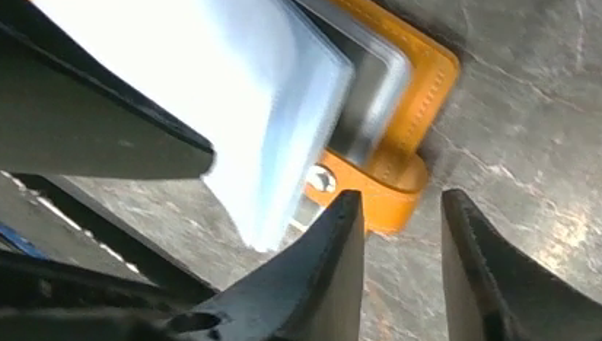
Checking the spot at (96, 152) against the spot at (458, 281), the farther from the camera turns out to be the spot at (96, 152).
As for the spot at (244, 53) and the spot at (53, 286), the farther away is the spot at (244, 53).
In the real scene, the spot at (244, 53) and the spot at (261, 76) are separated by 1 centimeter, point to point.
In this image, the depth of the spot at (499, 152) is roughly 18 centimeters.
From the lens, the spot at (261, 76) is about 19 centimeters away.
In this image, the depth of the spot at (445, 123) is roughly 18 centimeters.
The distance of the spot at (53, 286) from the spot at (499, 152) is about 12 centimeters.
